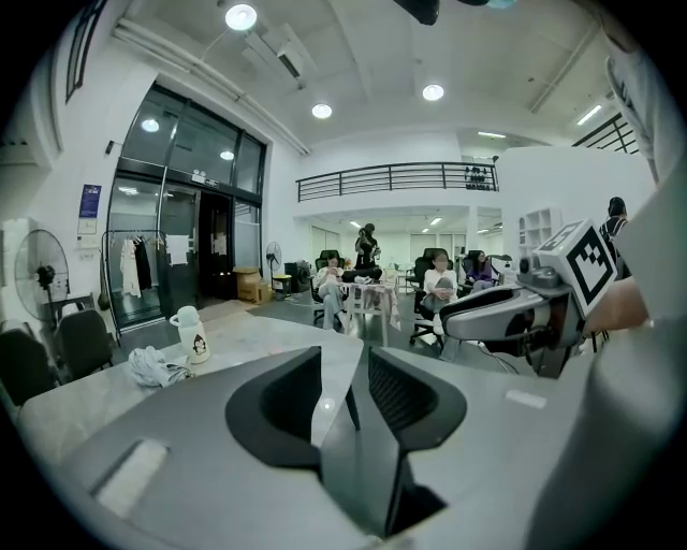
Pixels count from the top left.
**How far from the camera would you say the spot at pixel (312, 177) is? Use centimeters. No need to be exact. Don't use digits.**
Four hundred eighty-six centimetres.

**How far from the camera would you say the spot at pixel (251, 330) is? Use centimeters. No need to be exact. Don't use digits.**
Sixty-five centimetres.

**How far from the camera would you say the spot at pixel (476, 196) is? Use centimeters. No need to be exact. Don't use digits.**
Three hundred thirty-six centimetres.

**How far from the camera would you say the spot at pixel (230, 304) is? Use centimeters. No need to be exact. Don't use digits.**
Three hundred six centimetres.

